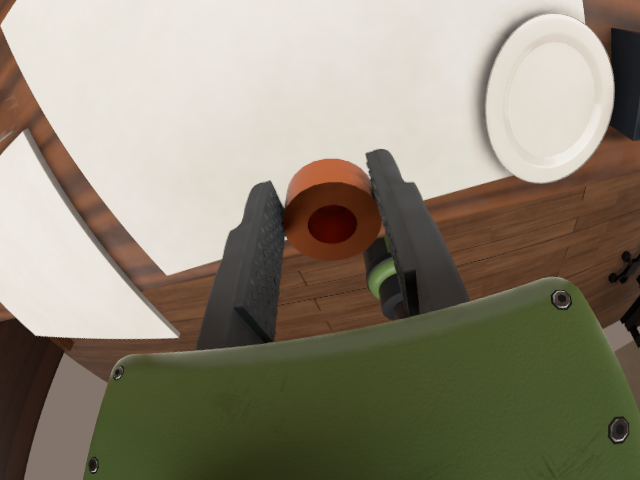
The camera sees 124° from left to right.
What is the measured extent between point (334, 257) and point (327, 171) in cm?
4.3

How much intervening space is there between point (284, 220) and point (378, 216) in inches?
1.61

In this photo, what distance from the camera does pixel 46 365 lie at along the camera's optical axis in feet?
6.33

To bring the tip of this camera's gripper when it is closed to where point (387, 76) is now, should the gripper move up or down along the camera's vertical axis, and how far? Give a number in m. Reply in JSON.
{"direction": "up", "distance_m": 0.099}

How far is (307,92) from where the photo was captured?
218 mm

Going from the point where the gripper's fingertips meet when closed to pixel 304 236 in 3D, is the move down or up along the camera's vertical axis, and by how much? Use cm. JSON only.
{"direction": "down", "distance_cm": 3.0}

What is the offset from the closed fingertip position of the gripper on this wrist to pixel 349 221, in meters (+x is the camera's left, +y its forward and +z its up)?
(-0.013, 0.000, -0.023)

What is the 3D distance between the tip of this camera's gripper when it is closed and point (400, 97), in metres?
0.13

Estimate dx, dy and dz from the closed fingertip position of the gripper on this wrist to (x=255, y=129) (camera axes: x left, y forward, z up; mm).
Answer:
(57, 95, 63)

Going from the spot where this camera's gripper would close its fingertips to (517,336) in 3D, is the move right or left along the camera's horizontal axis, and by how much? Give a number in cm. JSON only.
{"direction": "right", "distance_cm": 2.9}

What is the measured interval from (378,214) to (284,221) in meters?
0.04

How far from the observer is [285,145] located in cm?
24.9

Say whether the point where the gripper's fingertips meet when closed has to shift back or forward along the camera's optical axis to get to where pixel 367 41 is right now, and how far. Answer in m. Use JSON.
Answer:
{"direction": "forward", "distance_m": 0.047}

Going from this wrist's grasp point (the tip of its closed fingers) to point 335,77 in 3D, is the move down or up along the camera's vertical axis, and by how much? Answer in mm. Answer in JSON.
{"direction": "up", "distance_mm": 96}

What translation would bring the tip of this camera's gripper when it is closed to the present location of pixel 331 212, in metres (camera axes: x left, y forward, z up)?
(-0.004, 0.010, -0.018)

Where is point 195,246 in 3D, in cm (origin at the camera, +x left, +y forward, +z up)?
(14.6, 32.7, -0.8)

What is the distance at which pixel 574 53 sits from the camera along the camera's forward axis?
6.46 inches

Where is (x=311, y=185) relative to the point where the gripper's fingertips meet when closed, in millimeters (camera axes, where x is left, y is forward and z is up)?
(5, -25, -10)

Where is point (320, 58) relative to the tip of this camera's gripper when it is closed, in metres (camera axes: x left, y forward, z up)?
(0.001, 0.056, 0.108)

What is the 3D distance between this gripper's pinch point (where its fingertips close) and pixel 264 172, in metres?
0.14
